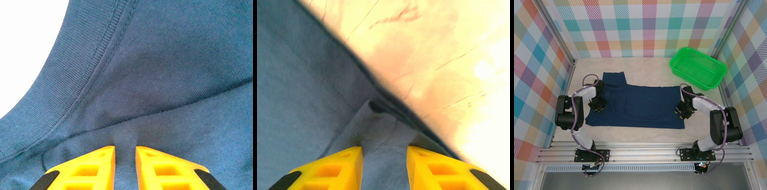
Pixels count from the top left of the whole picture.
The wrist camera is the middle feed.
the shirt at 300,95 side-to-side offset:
51 millimeters to the left
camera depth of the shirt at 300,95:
95 millimeters
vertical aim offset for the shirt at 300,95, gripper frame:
31 millimeters up
